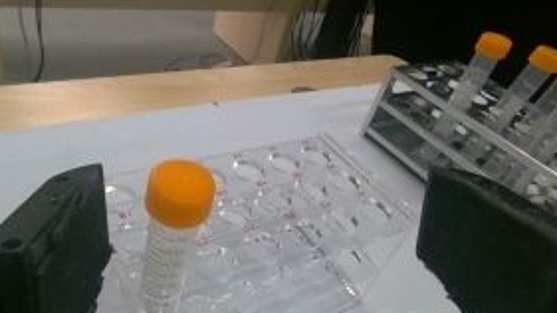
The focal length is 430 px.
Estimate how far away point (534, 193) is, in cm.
31.1
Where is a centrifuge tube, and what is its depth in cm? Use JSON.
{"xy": [492, 46], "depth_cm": 30.7}
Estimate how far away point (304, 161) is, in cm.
24.3
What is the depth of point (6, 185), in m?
0.281
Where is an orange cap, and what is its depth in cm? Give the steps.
Position in the image: (181, 183)
Opposite edges: (147, 188), (213, 199)
Size in the image = sqrt((213 - 147)^2 + (199 - 188)^2) = 67 px
Actual size ≈ 2.0 cm
Distance from the camera = focal length * actual size / size in the image = 430 * 2.0 / 67 = 12.8 cm
